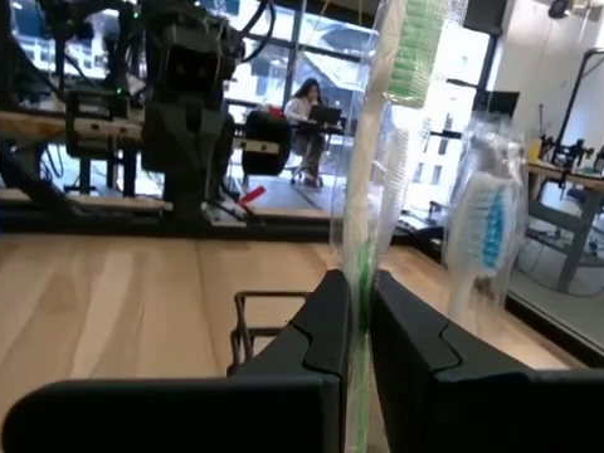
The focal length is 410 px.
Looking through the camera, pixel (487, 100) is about 3613 millimeters away.
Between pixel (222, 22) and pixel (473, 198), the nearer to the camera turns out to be pixel (473, 198).
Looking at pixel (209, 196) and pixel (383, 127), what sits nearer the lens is pixel (383, 127).
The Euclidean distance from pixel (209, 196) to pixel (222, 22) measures 251 millimeters.
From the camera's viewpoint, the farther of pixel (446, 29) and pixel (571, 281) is pixel (571, 281).
